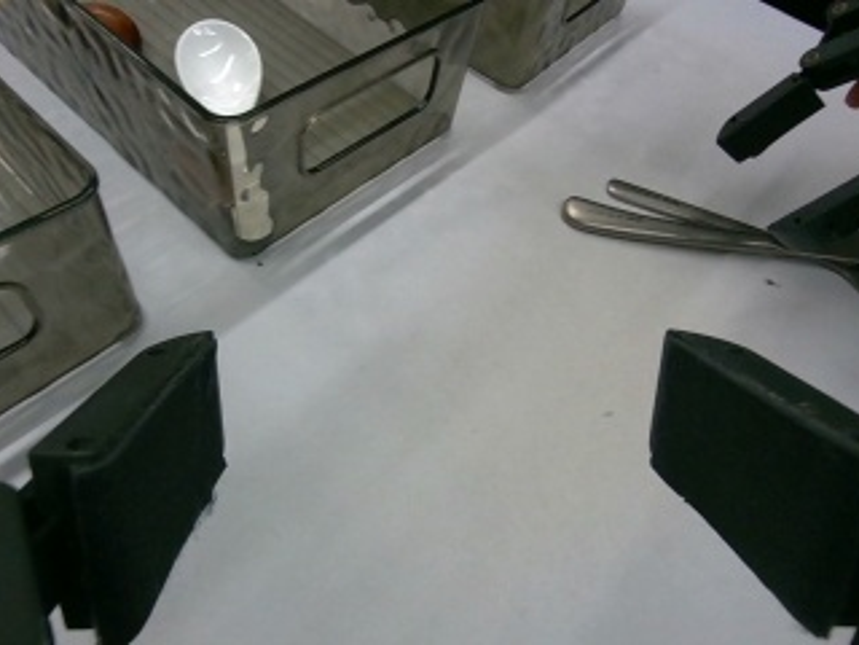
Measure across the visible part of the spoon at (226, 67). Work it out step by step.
Physical size: about 4.3 cm
Endpoints: (175, 67), (261, 67)
Size in pixels = 261 - 175 = 86 px
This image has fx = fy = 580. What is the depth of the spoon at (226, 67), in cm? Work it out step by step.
Distance = focal length * physical size / size in pixels = 580 * 4.3 / 86 = 29.0 cm
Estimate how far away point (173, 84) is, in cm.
20.0
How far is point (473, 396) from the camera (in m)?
0.237
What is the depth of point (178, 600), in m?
0.184
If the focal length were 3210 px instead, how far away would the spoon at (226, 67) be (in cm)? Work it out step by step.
Distance = focal length * physical size / size in pixels = 3210 * 4.3 / 86 = 160.5 cm
